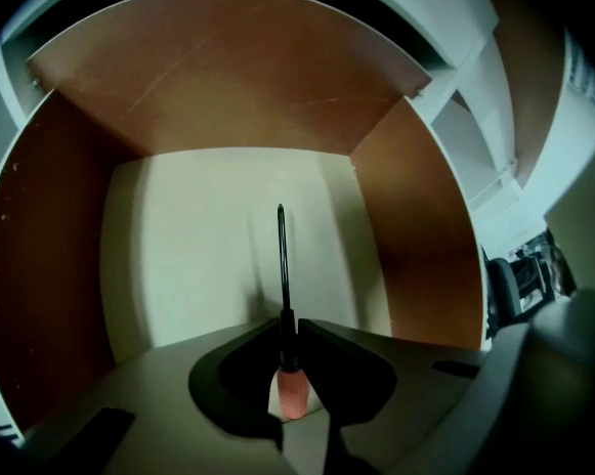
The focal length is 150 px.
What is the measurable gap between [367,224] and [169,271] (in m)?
0.196

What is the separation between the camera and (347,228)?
0.156 m

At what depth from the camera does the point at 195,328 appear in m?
0.093

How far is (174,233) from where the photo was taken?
10.4 centimetres

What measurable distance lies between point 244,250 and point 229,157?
0.095 m

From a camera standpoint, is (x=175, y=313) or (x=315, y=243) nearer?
(x=175, y=313)

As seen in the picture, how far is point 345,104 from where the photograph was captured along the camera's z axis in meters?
0.116

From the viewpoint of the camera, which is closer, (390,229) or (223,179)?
(223,179)

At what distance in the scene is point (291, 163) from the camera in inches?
6.14

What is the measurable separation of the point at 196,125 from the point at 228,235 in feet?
0.341

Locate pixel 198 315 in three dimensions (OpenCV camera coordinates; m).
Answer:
(-0.075, 0.059, 0.096)

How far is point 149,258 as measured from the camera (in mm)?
93

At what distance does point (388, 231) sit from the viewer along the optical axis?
0.521ft

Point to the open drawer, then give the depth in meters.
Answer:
[413,229], 0.135 meters

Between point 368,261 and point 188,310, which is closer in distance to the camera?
point 188,310

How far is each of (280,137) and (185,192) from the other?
106 millimetres

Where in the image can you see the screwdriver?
(287,336)

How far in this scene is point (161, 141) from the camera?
0.334 feet

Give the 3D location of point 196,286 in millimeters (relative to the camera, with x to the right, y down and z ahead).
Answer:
(-77, 37, 101)
